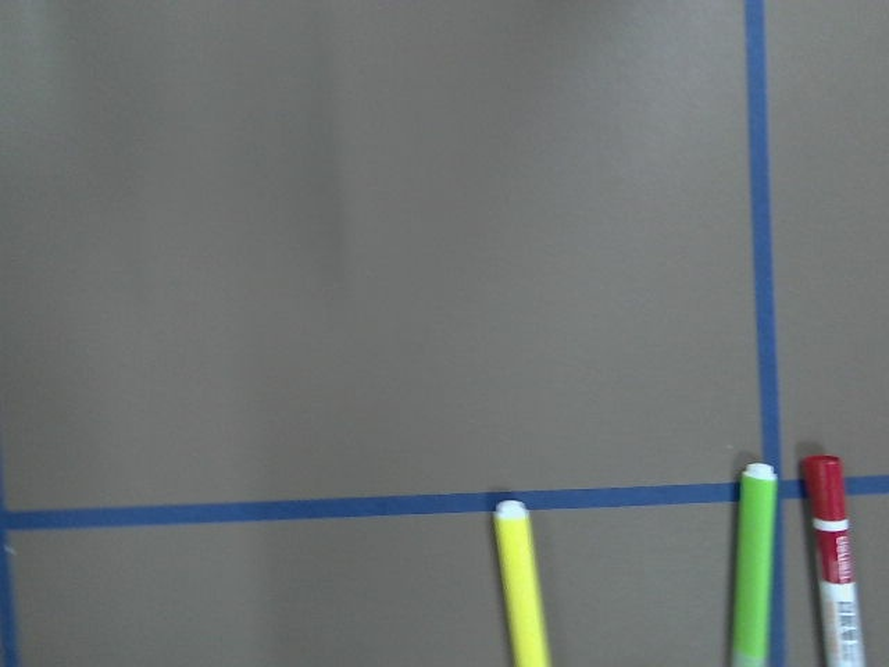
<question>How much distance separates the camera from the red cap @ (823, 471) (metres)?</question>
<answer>About 0.325 m.</answer>
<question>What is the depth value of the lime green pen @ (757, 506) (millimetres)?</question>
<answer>About 325 mm.</answer>
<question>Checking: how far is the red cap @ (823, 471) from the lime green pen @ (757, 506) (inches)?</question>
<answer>About 1.5 in.</answer>
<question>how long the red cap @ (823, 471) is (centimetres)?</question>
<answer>About 3.3 cm.</answer>
